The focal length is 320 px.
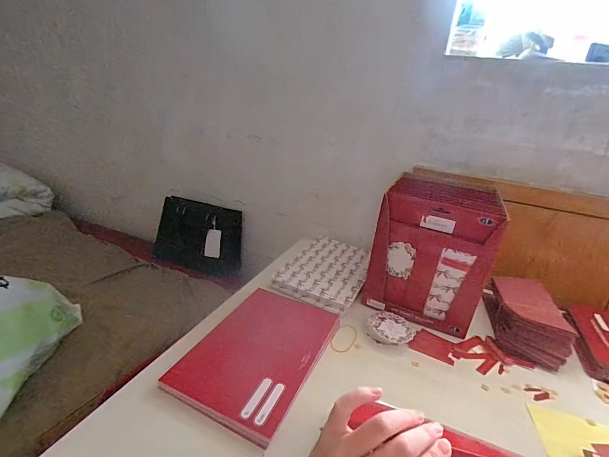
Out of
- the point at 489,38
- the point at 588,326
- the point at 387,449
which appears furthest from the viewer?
the point at 489,38

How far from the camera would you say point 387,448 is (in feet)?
0.743

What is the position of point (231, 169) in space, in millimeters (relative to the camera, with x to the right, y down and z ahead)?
(-227, -184, 1001)

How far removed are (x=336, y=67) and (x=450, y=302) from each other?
1.993ft

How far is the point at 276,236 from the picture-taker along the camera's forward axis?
103.2cm

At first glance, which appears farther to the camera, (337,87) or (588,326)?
(337,87)

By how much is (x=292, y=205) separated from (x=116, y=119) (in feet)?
2.028

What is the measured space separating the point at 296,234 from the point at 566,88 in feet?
2.379

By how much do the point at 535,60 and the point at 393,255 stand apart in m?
0.500

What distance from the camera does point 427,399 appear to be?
19.03 inches

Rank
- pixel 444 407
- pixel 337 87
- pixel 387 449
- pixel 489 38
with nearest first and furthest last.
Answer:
pixel 387 449
pixel 444 407
pixel 337 87
pixel 489 38

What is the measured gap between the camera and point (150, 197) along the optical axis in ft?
4.442

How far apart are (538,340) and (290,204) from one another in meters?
0.686

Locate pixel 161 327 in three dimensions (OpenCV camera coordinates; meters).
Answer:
(-0.312, 0.215, 0.704)

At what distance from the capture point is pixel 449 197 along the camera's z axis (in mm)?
572

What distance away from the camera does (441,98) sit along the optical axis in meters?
0.739

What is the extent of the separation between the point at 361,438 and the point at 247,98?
0.868 meters

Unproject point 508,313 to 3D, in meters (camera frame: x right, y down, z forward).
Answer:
(0.380, 0.158, 0.602)

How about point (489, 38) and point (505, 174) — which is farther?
point (489, 38)

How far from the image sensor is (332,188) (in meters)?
0.922

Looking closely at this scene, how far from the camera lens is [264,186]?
100.6 centimetres

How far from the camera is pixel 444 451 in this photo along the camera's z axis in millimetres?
237

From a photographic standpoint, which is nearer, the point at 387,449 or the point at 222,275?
the point at 387,449
